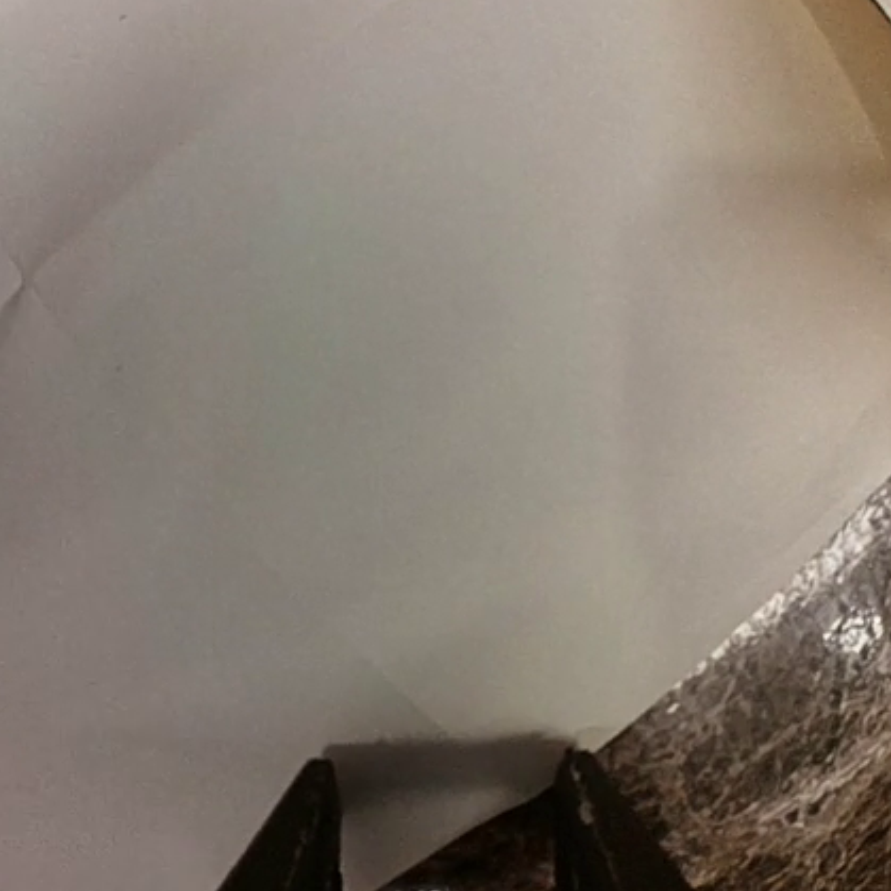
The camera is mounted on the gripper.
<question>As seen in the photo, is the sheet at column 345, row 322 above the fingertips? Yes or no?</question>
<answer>Yes.</answer>
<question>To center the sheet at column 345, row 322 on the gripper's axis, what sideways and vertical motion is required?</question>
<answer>The in-plane displacement from the gripper axis to the sheet at column 345, row 322 amounts to 0.014 m to the left and 0.057 m up.</answer>
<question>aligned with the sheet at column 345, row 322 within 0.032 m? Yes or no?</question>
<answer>no</answer>
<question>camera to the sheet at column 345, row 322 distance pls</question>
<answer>From the viewpoint of this photo, the sheet at column 345, row 322 is 0.098 m away.</answer>
